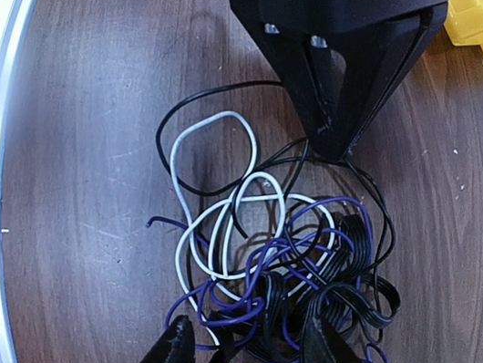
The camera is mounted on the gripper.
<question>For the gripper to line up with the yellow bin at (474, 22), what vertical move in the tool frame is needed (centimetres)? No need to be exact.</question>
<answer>11 centimetres up</answer>
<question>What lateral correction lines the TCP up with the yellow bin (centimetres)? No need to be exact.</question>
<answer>13 centimetres right</answer>
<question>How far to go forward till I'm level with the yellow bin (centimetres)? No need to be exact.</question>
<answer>About 9 centimetres</answer>
